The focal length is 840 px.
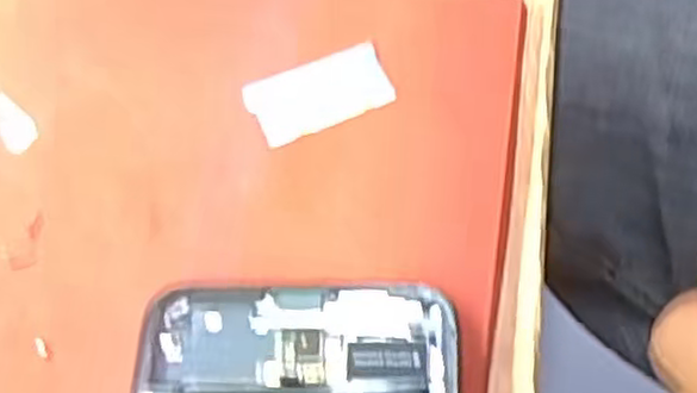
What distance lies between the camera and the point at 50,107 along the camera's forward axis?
9.69 inches

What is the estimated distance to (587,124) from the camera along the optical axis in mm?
338

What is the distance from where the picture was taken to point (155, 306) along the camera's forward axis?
21.2 centimetres

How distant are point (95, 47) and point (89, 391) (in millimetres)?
103

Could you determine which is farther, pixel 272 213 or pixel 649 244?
pixel 649 244

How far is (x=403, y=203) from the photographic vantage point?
22.0 cm

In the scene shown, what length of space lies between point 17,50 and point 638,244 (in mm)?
259

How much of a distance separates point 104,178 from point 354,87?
0.073 metres

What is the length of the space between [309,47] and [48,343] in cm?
10.8

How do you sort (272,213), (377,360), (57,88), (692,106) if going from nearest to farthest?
1. (377,360)
2. (272,213)
3. (57,88)
4. (692,106)

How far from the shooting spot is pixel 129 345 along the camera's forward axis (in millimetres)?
209

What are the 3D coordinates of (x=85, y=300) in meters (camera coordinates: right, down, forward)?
(-0.066, 0.026, 0.217)

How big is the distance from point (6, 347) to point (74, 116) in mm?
67

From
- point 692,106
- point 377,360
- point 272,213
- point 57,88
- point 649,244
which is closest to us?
point 377,360

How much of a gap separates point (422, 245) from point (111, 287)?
7.9 cm

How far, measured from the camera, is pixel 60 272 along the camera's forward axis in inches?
8.73

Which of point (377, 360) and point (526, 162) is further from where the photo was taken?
point (526, 162)

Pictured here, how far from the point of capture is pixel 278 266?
0.213 metres

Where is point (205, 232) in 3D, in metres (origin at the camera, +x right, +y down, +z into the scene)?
(-0.037, 0.009, 0.220)

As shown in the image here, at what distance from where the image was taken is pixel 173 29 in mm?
254

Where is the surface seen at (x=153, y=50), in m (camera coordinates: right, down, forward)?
(-0.057, -0.043, 0.251)

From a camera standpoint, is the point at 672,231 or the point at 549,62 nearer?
the point at 549,62

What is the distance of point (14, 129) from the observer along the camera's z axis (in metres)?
0.243
